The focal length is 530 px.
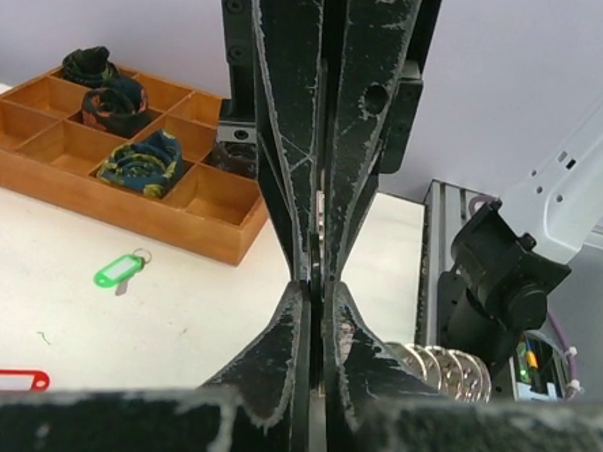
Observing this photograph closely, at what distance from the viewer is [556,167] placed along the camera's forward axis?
39.0 centimetres

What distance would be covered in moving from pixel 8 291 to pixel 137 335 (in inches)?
4.79

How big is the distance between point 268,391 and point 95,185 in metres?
0.507

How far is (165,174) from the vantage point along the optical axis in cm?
53.7

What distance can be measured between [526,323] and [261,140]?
332 millimetres

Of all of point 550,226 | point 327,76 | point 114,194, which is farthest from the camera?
point 114,194

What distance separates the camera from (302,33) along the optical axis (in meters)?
0.153

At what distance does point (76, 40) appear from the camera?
0.764m

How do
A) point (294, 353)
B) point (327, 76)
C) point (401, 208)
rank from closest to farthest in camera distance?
1. point (294, 353)
2. point (327, 76)
3. point (401, 208)

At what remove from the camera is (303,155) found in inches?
6.50

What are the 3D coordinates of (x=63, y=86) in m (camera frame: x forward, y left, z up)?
(0.691, 0.305, 0.179)

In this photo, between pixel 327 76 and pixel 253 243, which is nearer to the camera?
pixel 327 76

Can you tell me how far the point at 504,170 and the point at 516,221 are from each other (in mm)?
351

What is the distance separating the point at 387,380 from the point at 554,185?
0.359 meters

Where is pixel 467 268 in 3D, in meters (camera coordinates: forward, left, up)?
(0.439, -0.140, -0.035)

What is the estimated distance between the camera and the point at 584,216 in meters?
0.388

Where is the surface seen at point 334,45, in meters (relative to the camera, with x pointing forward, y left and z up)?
(0.161, -0.010, 0.055)

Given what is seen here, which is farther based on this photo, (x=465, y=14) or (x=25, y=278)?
(x=465, y=14)

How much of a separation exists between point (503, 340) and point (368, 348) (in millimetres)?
408

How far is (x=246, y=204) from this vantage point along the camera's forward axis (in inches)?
23.74

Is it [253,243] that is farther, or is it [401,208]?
[401,208]

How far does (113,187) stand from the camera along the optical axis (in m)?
0.534

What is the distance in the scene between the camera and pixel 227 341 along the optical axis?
472mm
